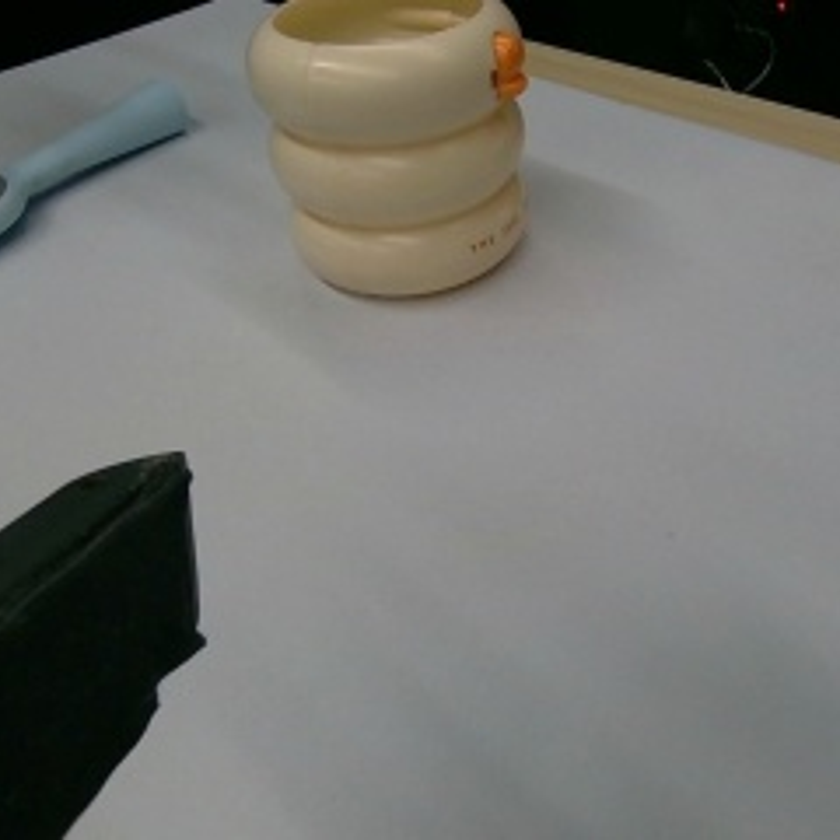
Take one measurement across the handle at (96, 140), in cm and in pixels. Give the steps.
Actual span ≈ 10.6 cm
Edge pixels: (10, 184), (179, 99)
Span in the image = √((179 - 10)² + (184 - 99)²) = 189 px
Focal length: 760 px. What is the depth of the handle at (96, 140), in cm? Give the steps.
Depth = focal length · actual span / span in the image = 760 · 10.6 / 189 = 42.6 cm
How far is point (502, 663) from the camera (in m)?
0.198
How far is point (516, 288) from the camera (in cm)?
31.8
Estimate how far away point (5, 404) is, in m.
0.288
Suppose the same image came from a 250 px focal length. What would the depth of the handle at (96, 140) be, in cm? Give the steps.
Depth = focal length · actual span / span in the image = 250 · 10.6 / 189 = 14.0 cm
